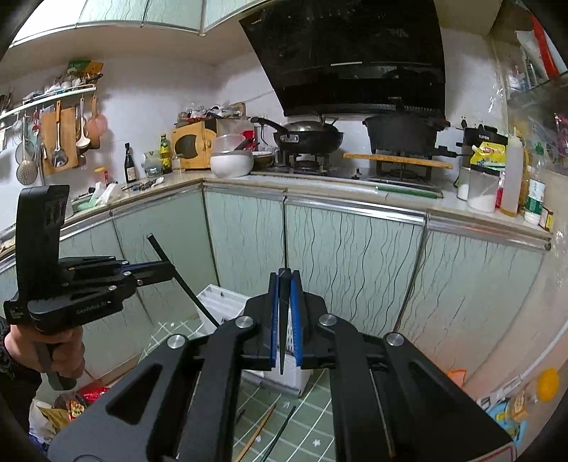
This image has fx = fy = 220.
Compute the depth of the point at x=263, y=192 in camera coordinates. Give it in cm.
76.1cm
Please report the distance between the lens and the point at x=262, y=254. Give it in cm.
86.8cm
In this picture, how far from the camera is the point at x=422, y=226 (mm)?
484mm
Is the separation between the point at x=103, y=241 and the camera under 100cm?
yes
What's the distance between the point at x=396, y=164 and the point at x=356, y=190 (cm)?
32.9cm
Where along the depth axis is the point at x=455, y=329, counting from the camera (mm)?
468mm
